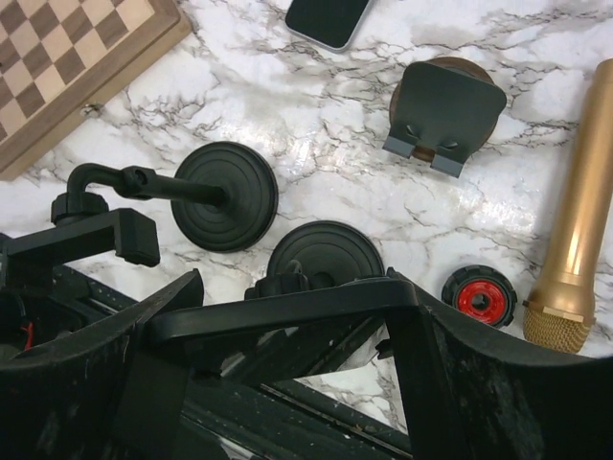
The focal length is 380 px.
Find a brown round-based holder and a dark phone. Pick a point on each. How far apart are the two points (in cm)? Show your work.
Brown round-based holder: at (424, 153), depth ≈ 33.0 cm
Dark phone: at (324, 21), depth ≈ 35.3 cm
Offset across the image ≈ 15.7 cm
Depth offset = 35.3 - 33.0 = 2.3 cm
Distance = √(offset across the image² + depth offset²) = √(15.7² + 2.3²) = 15.9 cm
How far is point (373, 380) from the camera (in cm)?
35.7
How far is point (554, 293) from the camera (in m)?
0.287
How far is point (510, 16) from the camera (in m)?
0.325
